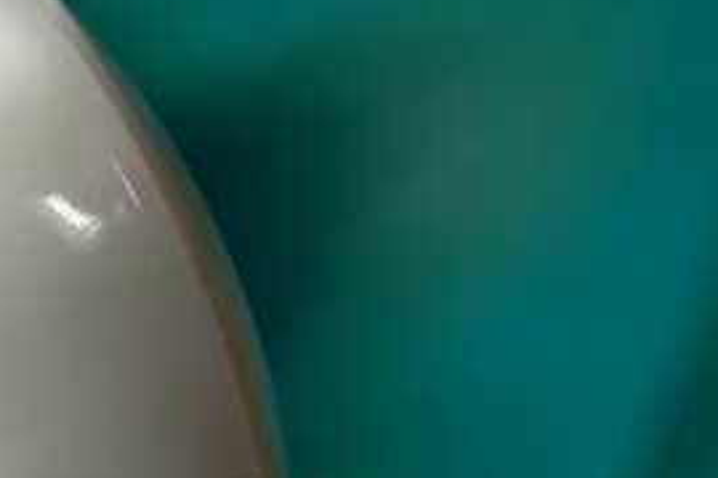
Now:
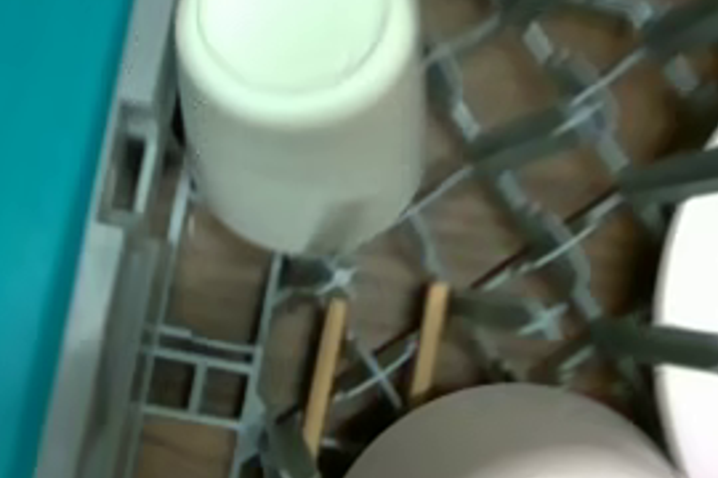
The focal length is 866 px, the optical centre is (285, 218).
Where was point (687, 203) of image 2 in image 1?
out of view
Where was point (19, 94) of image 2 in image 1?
out of view
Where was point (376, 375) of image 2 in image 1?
out of view
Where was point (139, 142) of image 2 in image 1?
out of view
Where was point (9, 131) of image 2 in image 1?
[632, 13]
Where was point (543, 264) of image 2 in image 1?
out of view
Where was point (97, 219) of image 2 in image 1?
out of view
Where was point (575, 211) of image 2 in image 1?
out of view
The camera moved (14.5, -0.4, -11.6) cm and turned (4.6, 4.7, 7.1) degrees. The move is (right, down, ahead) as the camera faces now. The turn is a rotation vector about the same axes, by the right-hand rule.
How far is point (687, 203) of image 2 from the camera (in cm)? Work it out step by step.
Match in image 1: out of view, so can't triangulate
Estimated depth ≈ 26.6 cm
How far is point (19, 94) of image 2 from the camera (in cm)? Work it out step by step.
Match in image 1: out of view, so can't triangulate
Estimated depth ≈ 29.6 cm
